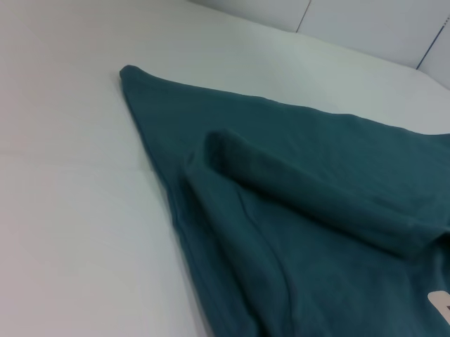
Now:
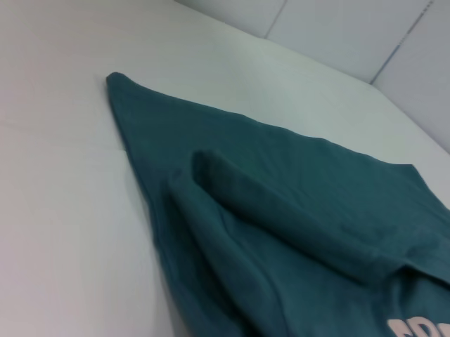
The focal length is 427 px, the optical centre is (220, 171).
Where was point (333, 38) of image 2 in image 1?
[372, 24]
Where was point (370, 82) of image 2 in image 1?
[416, 67]
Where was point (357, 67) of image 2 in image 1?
[401, 52]
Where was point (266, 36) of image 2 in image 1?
[296, 31]
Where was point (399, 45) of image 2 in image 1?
[446, 24]
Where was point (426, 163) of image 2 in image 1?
out of view
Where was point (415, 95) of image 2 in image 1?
out of view
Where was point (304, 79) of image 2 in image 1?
[343, 71]
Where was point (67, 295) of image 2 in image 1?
out of view
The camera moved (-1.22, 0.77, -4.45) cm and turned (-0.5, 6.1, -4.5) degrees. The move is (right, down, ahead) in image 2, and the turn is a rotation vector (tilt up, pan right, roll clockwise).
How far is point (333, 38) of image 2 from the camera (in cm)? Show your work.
In image 1: (372, 24)
Lens distortion: small
With the camera's turn undone = (372, 24) rotated by (0.5, -6.1, 4.5) degrees = (334, 35)
Disparity in y = 35 - 38 = -3 px, too small to triangulate
Estimated depth: about 107.8 cm
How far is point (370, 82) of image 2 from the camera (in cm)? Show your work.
In image 1: (416, 67)
Lens distortion: small
With the camera's turn undone = (416, 67) rotated by (0.5, -6.1, 4.5) degrees = (371, 81)
Disparity in x = 371 - 370 = 1 px, too small to triangulate
Estimated depth: about 121.4 cm
